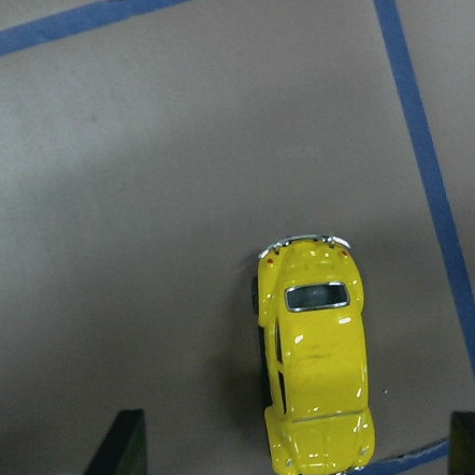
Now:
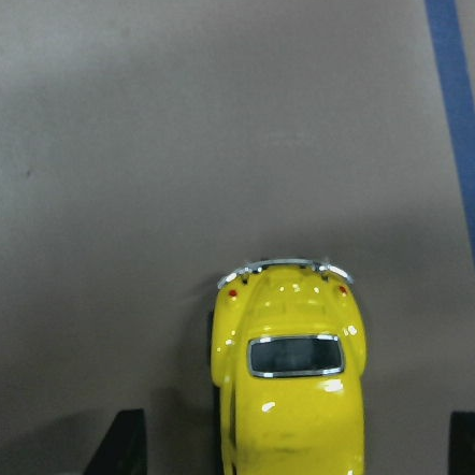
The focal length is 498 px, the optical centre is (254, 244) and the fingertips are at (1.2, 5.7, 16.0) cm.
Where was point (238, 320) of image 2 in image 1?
[275, 278]
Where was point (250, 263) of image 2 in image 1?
[280, 240]
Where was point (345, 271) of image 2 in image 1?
[345, 240]
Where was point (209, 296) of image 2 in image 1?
[251, 265]
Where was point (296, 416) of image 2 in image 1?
[320, 334]
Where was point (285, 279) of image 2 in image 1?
[305, 249]
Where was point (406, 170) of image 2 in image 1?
[383, 168]
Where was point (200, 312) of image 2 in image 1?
[245, 279]
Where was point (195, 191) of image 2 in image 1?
[236, 194]
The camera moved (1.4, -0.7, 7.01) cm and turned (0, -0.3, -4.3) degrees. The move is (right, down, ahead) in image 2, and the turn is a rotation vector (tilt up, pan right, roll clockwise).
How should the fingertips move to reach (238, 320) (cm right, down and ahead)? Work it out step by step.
Match in image 1: (275, 278)
Lens distortion: small
With the camera's turn undone = (275, 278) rotated by (0, 0.3, 4.3) degrees = (275, 280)
Shift in y = 280 - 320 = -40 px
Pixels from centre = 280 - 244 = 36 px
Depth = (focal length * move down - pixels from centre * move ahead) / shift = (498 * (-0.7) - 36 * 7.01) / (-40) = (-348.6 - 252.36) / (-40) = -600.96 / (-40) = 15.0 cm
Right of the camera = (x - centre x) * depth / focal length = (238 - 254) * 15.0 / 498 = -0.5 cm
Down from the camera = (y - centre y) * depth / focal length = (320 - 244) * 15.0 / 498 = 2.3 cm
From the fingertips = (right, down, depth) - fingertips = (-0.5, 2.3, 15.0) - (1.2, 5.7, 16.0) = (-1.7, -3.4, -1.0) cm
Between the fingers? no
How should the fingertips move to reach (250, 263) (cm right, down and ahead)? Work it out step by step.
Match in image 1: (280, 240)
Lens distortion: small
With the camera's turn undone = (280, 240) rotated by (0, 0.3, 4.3) degrees = (283, 242)
Shift in x = 283 - 250 = 33 px
Pixels from centre = 283 - 254 = 29 px
Depth = (focal length * move right - pixels from centre * move ahead) / shift = (498 * 1.4 - 29 * 7.01) / 33 = (697.2 - 203.29) / 33 = 493.91 / 33 = 15.0 cm
Right of the camera = (x - centre x) * depth / focal length = (250 - 254) * 15.0 / 498 = -0.1 cm
Down from the camera = (y - centre y) * depth / focal length = (263 - 244) * 15.0 / 498 = 0.6 cm
From the fingertips = (right, down, depth) - fingertips = (-0.1, 0.6, 15.0) - (1.2, 5.7, 16.0) = (-1.3, -5.1, -1.0) cm
Between the fingers? no
